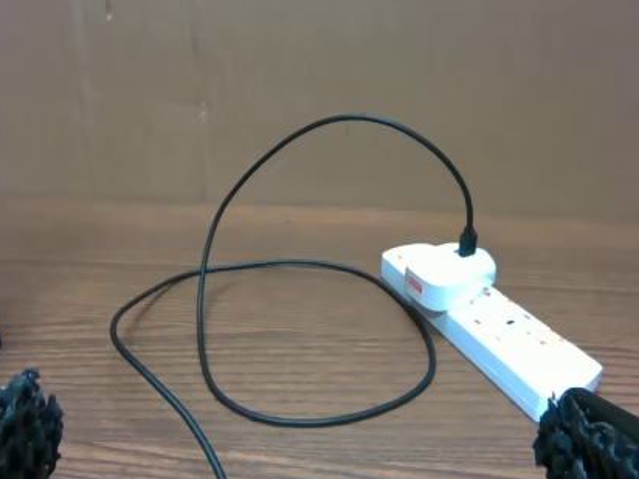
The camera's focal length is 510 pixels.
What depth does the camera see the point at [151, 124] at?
60.7 cm

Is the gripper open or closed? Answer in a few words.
Open

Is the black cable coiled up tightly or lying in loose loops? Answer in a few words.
Lying in loose loops

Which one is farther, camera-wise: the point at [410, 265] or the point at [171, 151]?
The point at [171, 151]

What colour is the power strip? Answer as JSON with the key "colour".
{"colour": "white"}

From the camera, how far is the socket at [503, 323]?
38.4 cm

